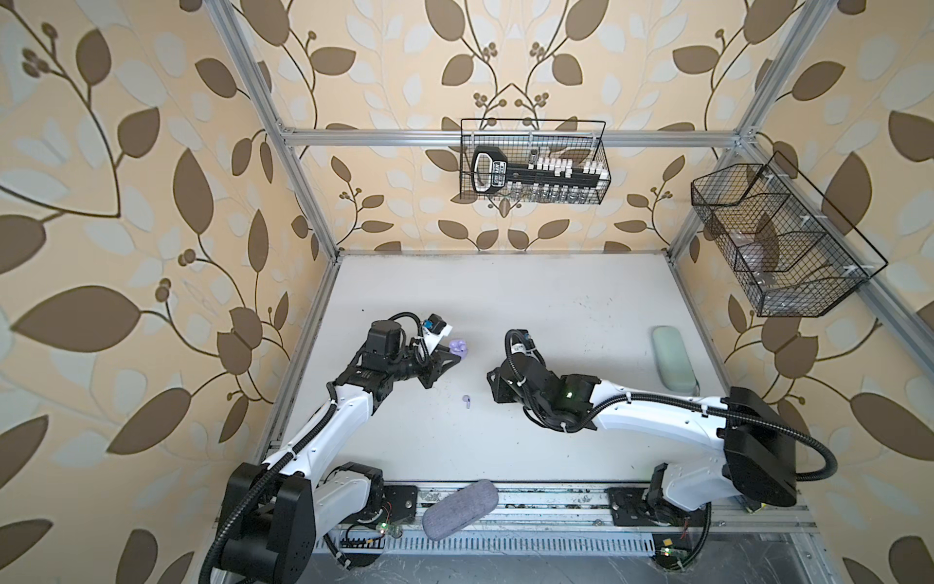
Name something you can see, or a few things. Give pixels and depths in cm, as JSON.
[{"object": "purple round charging case", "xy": [458, 346], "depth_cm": 82.0}, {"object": "black socket holder rail", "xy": [558, 180], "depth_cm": 84.0}, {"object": "grey felt glasses case", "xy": [476, 501], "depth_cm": 72.9}]
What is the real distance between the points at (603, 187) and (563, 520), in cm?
74.2
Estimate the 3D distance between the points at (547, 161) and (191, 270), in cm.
76.4
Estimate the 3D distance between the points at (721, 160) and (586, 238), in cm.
42.0
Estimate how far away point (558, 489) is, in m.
0.781
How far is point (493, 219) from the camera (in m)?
1.154
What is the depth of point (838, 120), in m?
0.692
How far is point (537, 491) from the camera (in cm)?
78.1
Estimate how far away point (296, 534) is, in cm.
40.5
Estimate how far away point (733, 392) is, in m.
0.460
